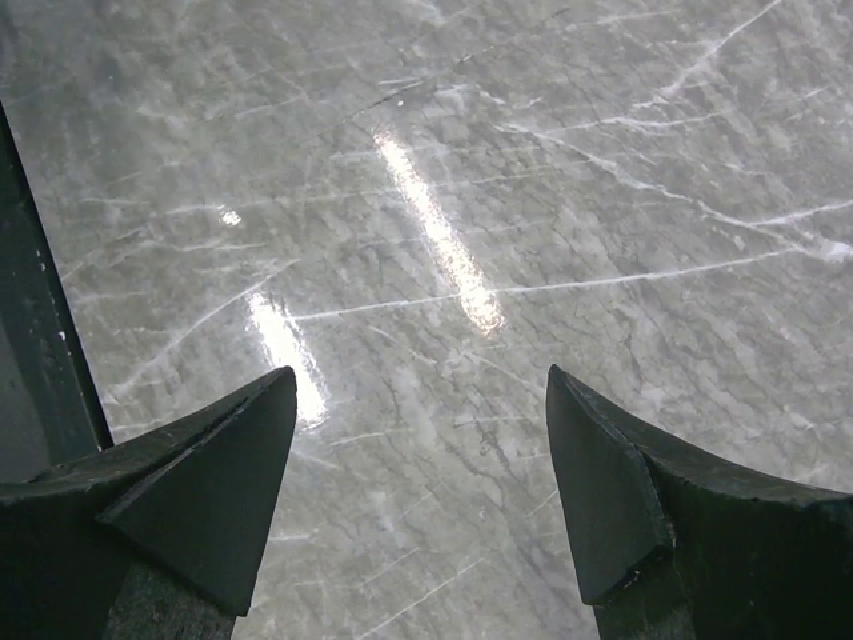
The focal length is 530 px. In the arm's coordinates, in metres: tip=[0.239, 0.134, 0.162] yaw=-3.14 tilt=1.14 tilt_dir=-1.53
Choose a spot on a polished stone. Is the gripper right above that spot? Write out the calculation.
Polished stone: pixel (416, 203)
Where the gripper would land: (452, 421)
Offset right in the picture ≈ -0.022 m
Offset up in the picture ≈ 0.136 m
Picture right, in the arm's axes = (cos(yaw), sin(yaw)) = (cos(-3.14), sin(-3.14)) = (-1.000, -0.002)
Picture up, in the arm's axes = (-sin(yaw), cos(yaw)) = (0.002, -1.000)
Move = offset right × picture right + offset up × picture up = -0.022 × (-1.000, -0.002) + 0.136 × (0.002, -1.000) = (0.022, -0.136) m
Target = tip + move = (0.239, 0.134) + (0.022, -0.136) = (0.261, -0.002) m
Distance to move = √(0.022² + (-0.136)²) = 0.138 m
Lined up (within 0.02 m)? 0.138 ≥ 0.02, so no
